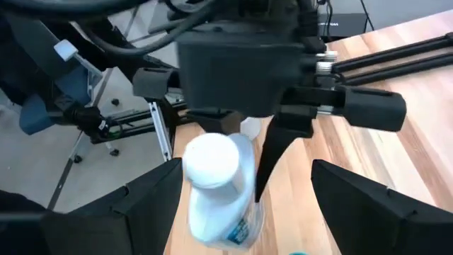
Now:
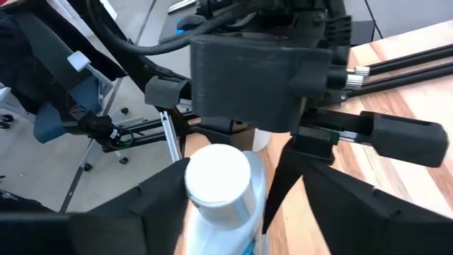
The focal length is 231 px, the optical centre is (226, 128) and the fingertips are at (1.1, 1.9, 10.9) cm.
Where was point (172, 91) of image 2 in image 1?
[160, 81]
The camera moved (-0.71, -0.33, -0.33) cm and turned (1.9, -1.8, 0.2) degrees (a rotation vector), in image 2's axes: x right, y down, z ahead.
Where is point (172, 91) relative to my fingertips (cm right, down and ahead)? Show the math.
Same point in image 1: (160, 81)
Lens distortion: small
With the camera's turn undone = (160, 81) rotated by (-1.9, 1.8, -0.2) degrees = (168, 90)
Shift in x = 168 - 172 = -4 px, too small to triangulate
Depth ≈ 16.2 cm
Right of the camera = (x - centre x) * depth / focal length = (172 - 226) * 16.2 / 231 = -3.8 cm
Down from the camera = (y - centre y) * depth / focal length = (91 - 128) * 16.2 / 231 = -2.6 cm
From the fingertips = (right, down, depth) - fingertips = (-3.8, -2.6, 16.2) - (1.1, 1.9, 10.9) = (-4.9, -4.5, 5.3) cm
Would the fingertips close on that exact spot? no
